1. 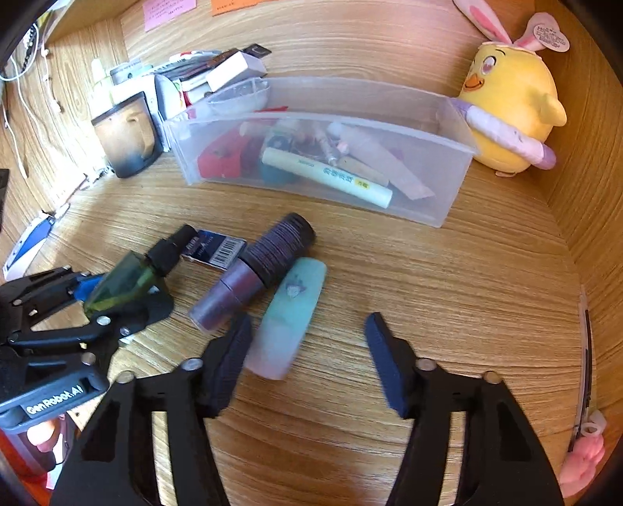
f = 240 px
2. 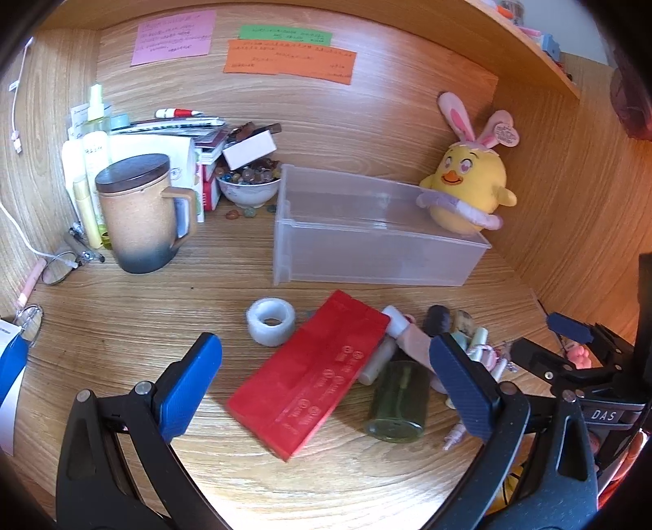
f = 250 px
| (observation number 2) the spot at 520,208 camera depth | 35.3 centimetres |
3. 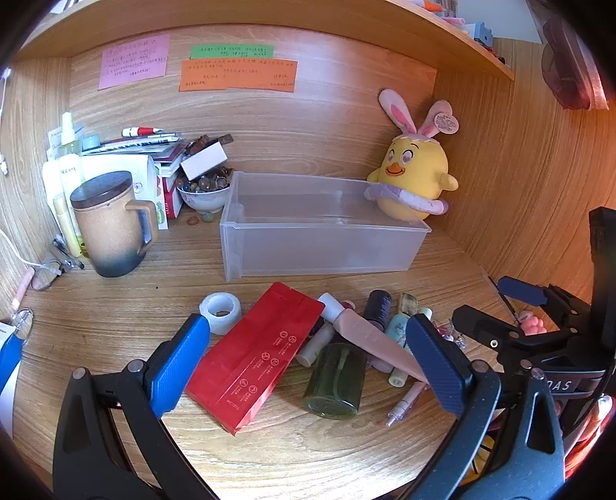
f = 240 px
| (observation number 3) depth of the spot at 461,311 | 12.6 centimetres |
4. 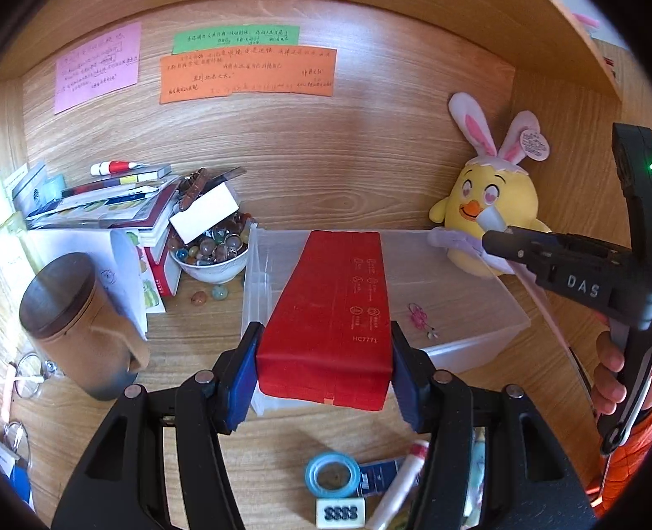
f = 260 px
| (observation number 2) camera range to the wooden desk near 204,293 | 22.9 centimetres |
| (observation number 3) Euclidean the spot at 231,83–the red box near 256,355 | 41.2 centimetres |
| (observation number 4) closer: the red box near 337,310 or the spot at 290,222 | The red box near 337,310 |
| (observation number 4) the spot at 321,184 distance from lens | 33.5 centimetres |
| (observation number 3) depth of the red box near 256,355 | 16.0 centimetres |
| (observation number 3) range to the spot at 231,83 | 32.2 centimetres |
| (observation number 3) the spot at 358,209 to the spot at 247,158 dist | 22.8 centimetres |
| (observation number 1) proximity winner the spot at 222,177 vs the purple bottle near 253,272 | The purple bottle near 253,272 |
